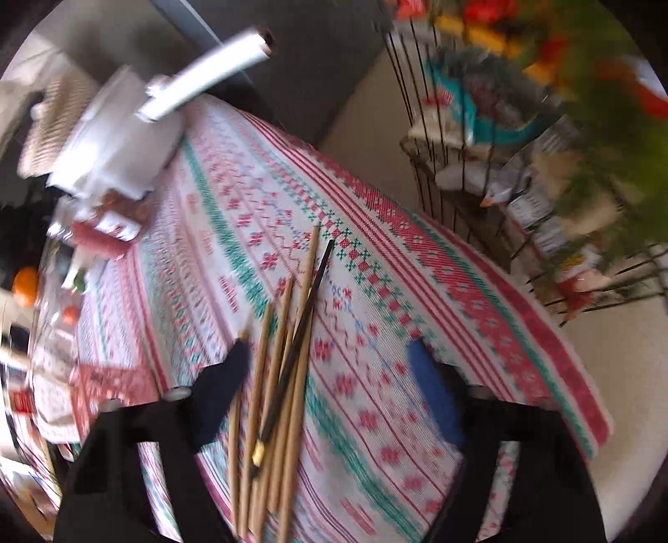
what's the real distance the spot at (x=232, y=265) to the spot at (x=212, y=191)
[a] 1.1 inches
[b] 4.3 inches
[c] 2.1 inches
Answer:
b
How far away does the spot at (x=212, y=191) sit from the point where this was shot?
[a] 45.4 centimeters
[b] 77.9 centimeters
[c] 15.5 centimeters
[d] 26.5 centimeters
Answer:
d
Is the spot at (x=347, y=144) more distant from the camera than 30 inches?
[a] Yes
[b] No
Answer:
b
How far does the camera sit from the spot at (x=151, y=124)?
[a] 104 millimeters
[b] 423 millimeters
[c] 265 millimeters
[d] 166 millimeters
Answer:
c
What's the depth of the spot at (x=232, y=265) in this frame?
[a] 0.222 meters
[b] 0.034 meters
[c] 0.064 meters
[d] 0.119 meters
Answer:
a
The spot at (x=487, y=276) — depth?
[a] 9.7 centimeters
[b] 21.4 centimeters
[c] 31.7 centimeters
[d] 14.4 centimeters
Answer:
d
